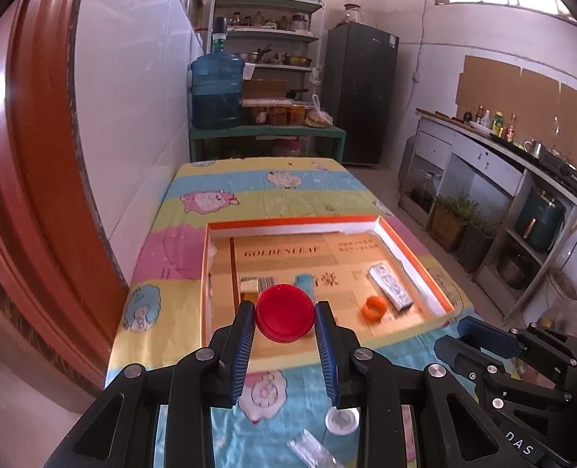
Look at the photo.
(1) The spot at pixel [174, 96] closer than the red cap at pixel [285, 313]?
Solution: No
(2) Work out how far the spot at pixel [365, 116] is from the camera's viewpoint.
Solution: Approx. 2107 mm
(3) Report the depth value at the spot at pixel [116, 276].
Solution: Approx. 253 mm
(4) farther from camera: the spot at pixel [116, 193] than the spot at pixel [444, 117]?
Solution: No
